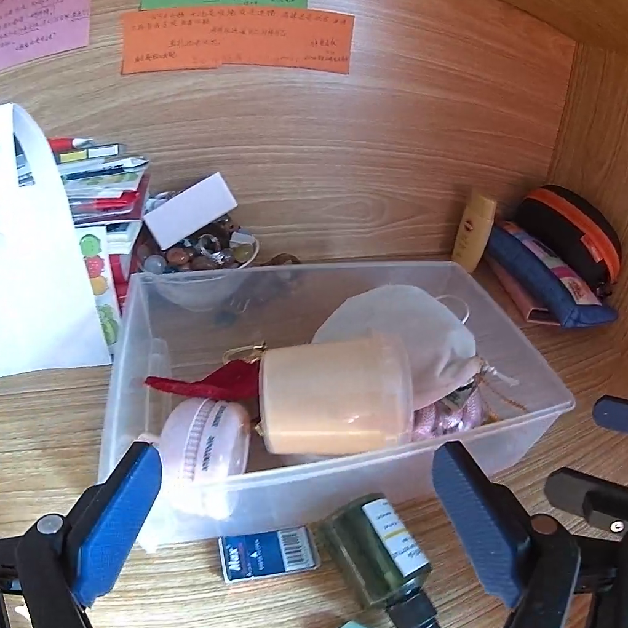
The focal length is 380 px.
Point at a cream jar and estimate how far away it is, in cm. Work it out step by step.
Location: (334, 399)
Edge pixels: (260, 409), (412, 386)
Size in the image = √((412 - 260)² + (409 - 386)²) = 154 px
True size ≈ 6.7 cm
Depth = focal length × true size / size in the image = 380 × 6.7 / 154 = 16.5 cm
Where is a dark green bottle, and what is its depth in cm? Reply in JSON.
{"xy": [377, 552], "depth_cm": 15.3}
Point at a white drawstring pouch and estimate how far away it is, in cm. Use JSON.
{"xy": [408, 328], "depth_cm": 22.0}
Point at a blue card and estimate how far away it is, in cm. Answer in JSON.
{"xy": [270, 555], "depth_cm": 17.8}
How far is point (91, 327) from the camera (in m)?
0.256
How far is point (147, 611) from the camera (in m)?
0.150
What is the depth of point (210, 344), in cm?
29.7
